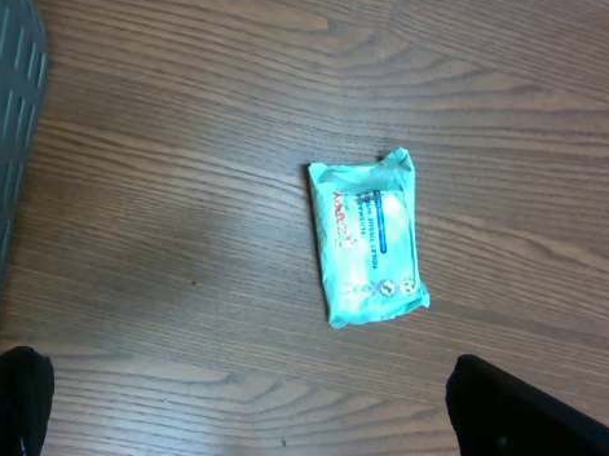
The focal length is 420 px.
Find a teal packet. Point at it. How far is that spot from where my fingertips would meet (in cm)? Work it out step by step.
Where the fingertips would meet: at (242, 373), depth ≈ 9.5 cm
Teal packet: at (363, 193), depth ≈ 31.0 cm
Ahead = object depth - fingertip depth = 31.0 - 9.5 = 21.5 cm
Right of the fingertips ≈ 8.7 cm
Down from the fingertips ≈ -5.7 cm
Straight-line distance = √(ahead² + right² + down²) = √(21.5² + 8.7² + (-5.7)²) = 23.9 cm
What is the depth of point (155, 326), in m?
0.324
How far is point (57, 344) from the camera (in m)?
0.318
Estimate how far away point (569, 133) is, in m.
0.348
